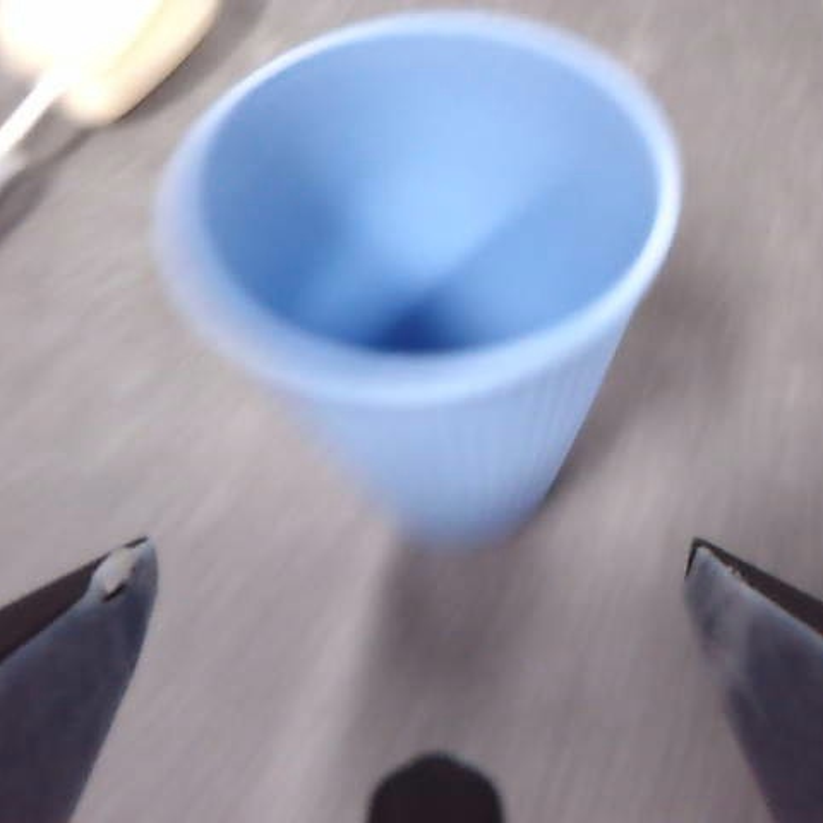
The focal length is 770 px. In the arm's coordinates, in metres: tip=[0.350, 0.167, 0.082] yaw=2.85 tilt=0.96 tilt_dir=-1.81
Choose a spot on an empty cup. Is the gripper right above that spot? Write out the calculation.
Empty cup: at (427, 273)
Where the gripper would land: (436, 665)
Error right in the picture ≈ 0.000 m
Error up in the picture ≈ 0.074 m
Picture right, in the arm's axes = (cos(yaw), sin(yaw)) = (cos(2.85), sin(2.85)) = (-0.958, 0.287)
Picture up, in the arm's axes = (-sin(yaw), cos(yaw)) = (-0.287, -0.958)
Move = error right · picture right + error up · picture up = 0.000 · (-0.958, 0.287) + 0.074 · (-0.287, -0.958) = (-0.021, -0.071) m
New position = tip + move = (0.350, 0.167) + (-0.021, -0.071) = (0.329, 0.096) m
Length of the move = √((-0.021)² + (-0.071)²) = 0.074 m
Lined up (within 0.02 m)? 0.074 ≥ 0.02, so no
